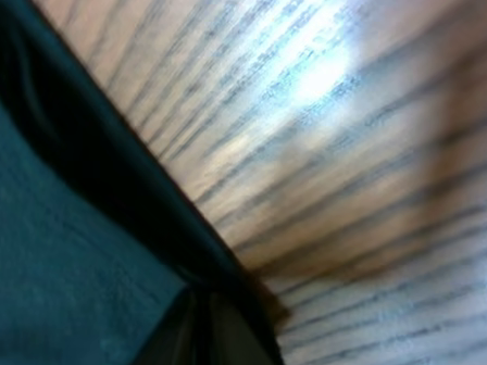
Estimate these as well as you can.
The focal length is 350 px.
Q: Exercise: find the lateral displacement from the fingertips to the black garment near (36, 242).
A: 2.5 in to the left
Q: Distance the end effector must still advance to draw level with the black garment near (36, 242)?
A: 1.7 in
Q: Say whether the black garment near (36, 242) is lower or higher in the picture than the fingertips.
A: higher
